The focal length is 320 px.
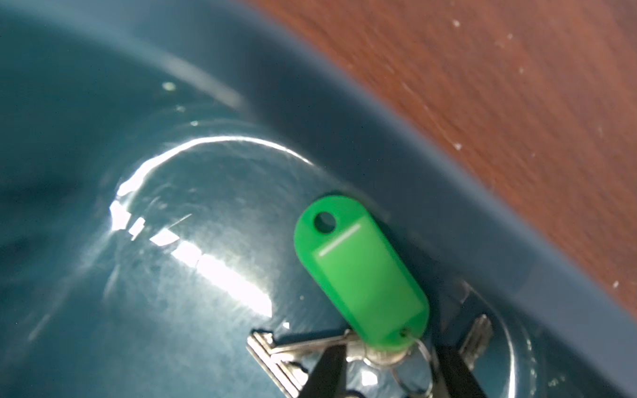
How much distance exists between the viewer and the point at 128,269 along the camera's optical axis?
0.101 m

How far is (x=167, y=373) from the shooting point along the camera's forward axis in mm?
108

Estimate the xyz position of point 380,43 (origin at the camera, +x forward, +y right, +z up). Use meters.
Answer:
(0.084, 0.017, 0.040)

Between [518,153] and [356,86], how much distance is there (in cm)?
5.2

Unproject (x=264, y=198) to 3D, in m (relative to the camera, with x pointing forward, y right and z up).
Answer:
(0.094, -0.014, 0.000)

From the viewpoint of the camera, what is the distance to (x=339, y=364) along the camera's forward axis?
3.38 inches

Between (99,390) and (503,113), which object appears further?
(99,390)

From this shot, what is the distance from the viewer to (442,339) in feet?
0.327

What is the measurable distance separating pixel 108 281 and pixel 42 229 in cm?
1.9

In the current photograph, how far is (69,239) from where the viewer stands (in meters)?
0.098

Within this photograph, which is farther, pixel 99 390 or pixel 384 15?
pixel 99 390

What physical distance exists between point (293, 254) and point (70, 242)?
5.8cm

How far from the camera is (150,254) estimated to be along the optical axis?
0.326 ft

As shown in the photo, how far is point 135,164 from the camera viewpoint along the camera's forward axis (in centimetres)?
9.4

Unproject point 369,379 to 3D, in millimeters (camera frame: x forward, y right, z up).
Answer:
(105, 17, -55)

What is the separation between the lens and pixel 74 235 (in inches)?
3.84

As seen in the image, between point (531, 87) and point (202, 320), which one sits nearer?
point (531, 87)

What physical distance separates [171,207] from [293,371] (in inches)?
2.32

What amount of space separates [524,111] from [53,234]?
0.132 meters

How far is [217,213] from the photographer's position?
9.6 centimetres

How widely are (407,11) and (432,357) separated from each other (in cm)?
9.7
